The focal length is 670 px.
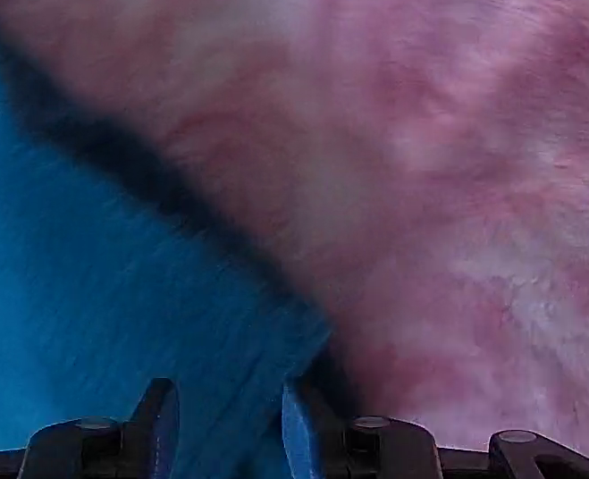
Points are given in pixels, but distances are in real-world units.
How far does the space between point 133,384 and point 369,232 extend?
9.5 centimetres

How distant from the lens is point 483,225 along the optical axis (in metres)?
0.19

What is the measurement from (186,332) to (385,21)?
0.12 m

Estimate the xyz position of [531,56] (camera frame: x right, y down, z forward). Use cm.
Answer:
(7.0, -5.3, 18.2)

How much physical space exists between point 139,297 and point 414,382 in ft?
0.31

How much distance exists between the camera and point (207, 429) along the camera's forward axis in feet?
0.68

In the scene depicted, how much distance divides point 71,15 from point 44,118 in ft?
0.25

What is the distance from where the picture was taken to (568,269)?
0.578ft

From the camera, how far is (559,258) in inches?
6.98

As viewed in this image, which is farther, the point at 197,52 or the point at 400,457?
the point at 197,52

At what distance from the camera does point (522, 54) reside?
183 mm

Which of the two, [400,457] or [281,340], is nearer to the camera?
[400,457]

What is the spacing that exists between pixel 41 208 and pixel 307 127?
0.354 feet

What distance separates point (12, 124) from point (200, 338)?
0.14 meters

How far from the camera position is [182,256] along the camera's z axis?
0.22 m

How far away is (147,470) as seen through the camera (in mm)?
89

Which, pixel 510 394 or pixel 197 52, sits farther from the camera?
pixel 197 52

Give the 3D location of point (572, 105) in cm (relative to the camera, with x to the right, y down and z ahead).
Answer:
(7.9, -3.7, 17.5)

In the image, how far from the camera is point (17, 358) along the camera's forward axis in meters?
0.26

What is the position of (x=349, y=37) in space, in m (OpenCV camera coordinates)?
(0.020, -0.070, 0.222)

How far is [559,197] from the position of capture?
0.18m

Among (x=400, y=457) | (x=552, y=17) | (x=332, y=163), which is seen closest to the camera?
(x=400, y=457)

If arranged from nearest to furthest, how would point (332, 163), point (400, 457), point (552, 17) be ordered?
point (400, 457)
point (552, 17)
point (332, 163)
